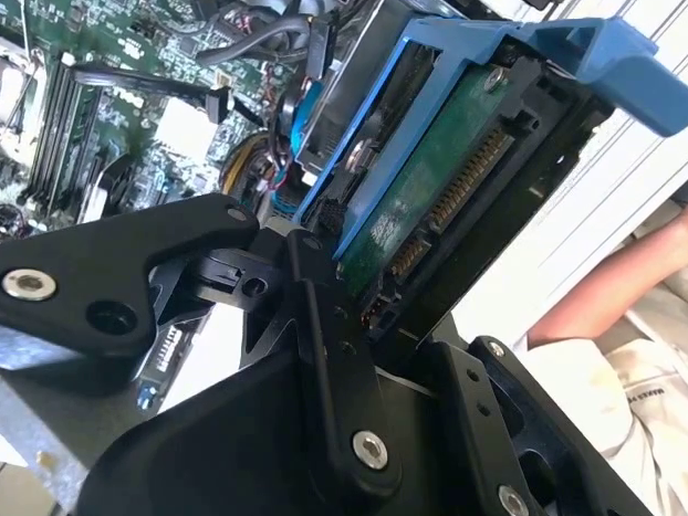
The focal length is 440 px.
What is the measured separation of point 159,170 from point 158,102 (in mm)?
63

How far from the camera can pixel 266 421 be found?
68 millimetres

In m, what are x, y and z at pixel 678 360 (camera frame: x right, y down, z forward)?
(0.446, 0.137, 0.581)

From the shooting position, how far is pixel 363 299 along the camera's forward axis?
0.352 ft

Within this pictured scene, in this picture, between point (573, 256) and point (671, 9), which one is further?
point (573, 256)

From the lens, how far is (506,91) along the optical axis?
87 millimetres

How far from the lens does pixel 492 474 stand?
0.231 ft

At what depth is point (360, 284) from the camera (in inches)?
4.44

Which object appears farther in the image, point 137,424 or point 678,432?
point 678,432

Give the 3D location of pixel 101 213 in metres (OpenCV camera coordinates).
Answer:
(-0.195, -0.036, 0.347)

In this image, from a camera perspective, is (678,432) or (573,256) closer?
(573,256)

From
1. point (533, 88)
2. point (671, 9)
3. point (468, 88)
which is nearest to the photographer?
point (533, 88)

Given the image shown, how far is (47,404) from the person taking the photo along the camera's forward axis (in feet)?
0.197

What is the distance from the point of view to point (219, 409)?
66 millimetres

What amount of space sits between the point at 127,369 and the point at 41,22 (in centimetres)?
39.8

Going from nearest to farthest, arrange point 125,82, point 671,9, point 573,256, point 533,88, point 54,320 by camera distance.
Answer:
point 54,320 < point 533,88 < point 125,82 < point 671,9 < point 573,256

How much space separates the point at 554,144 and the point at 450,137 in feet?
0.083

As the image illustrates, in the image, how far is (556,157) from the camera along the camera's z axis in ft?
0.270

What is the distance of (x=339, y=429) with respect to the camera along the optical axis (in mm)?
64

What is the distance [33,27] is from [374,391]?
418 millimetres

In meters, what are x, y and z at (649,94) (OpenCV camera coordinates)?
(0.050, -0.027, 0.070)

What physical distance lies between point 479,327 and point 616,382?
0.756 feet
